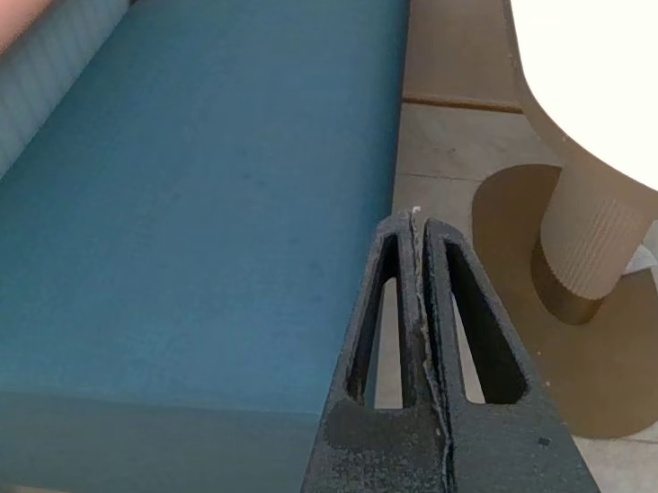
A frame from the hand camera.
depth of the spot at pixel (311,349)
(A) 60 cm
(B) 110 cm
A
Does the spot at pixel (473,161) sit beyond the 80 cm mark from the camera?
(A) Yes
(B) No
A
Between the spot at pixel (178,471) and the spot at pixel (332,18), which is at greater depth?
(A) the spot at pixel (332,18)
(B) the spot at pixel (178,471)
A
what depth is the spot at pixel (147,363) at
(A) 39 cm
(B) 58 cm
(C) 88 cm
B
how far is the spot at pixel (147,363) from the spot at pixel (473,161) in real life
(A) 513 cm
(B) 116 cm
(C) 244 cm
B
